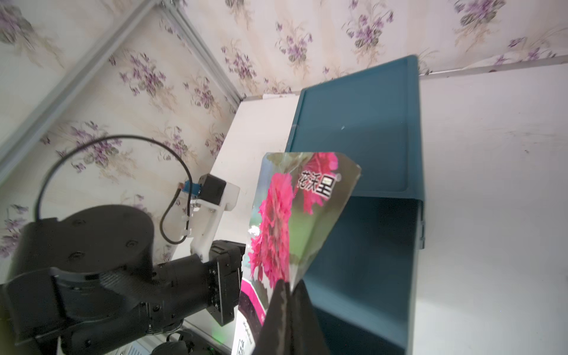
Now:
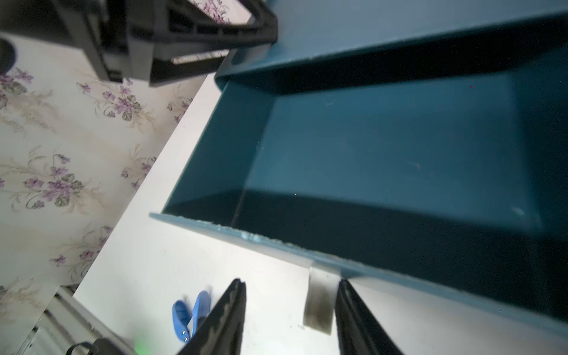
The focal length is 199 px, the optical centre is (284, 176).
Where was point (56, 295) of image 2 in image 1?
hidden
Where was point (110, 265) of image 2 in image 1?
hidden
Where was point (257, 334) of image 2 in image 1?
hidden
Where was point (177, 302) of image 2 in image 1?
hidden
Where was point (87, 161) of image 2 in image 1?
[154, 195]
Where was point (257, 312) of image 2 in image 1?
hidden
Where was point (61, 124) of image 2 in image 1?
[139, 170]
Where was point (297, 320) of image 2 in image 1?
hidden
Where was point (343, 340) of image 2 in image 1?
on the gripper
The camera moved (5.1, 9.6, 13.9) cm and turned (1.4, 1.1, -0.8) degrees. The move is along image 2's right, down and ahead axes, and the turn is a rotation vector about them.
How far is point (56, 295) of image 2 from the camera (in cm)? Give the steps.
In image 1: hidden, so can't triangulate
Estimated depth ≈ 44.0 cm
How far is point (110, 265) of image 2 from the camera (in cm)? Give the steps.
In image 1: hidden, so can't triangulate
Estimated depth ≈ 41.8 cm
